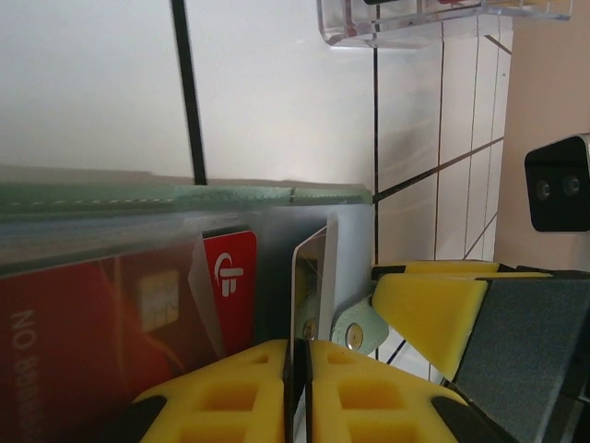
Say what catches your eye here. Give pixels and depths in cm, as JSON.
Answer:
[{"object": "thin pale card", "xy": [311, 277], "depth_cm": 10.7}]

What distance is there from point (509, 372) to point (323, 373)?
8.1 cm

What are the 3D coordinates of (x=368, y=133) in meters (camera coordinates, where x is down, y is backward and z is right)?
(-0.039, -0.157, 0.032)

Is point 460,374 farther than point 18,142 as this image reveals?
Yes

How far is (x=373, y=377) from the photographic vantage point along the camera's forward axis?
7.1cm

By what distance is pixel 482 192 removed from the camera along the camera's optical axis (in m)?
0.39

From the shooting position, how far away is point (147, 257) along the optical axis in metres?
0.07

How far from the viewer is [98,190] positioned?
67 millimetres

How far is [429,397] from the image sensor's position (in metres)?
0.06

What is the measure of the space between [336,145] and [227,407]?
97mm

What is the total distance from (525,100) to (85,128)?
557mm

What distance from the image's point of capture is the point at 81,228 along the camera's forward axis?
0.204 ft

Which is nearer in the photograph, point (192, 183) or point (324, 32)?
point (192, 183)

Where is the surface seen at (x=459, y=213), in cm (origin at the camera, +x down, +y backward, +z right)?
(-0.9, -31.4, 14.4)

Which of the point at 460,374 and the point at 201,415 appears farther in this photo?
the point at 460,374

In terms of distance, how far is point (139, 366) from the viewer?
0.228ft

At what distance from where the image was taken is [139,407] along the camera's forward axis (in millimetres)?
61

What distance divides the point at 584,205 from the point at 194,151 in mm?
163
